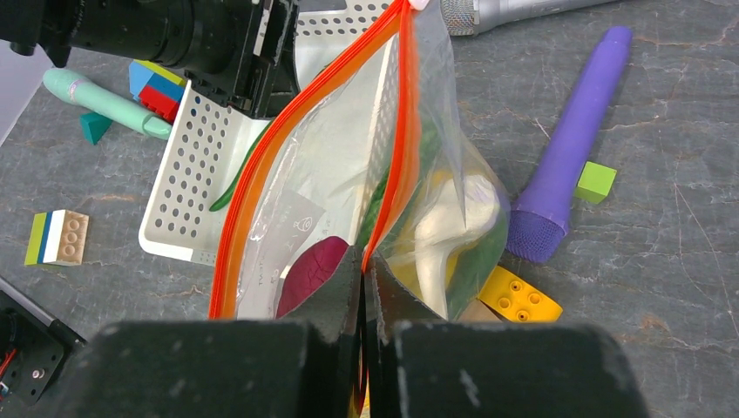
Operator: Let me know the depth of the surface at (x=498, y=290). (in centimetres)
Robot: 29.8 cm from the camera.
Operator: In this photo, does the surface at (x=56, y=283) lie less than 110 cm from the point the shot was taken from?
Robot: yes
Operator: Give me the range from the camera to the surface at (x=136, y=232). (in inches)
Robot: The surface at (x=136, y=232) sits about 17.8 in away.
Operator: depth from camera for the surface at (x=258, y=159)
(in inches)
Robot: About 6.2 in from the camera.
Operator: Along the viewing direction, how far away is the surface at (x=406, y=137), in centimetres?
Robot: 13.3 cm or so.
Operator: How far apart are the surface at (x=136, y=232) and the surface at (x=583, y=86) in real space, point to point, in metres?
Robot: Estimated: 0.506 m.
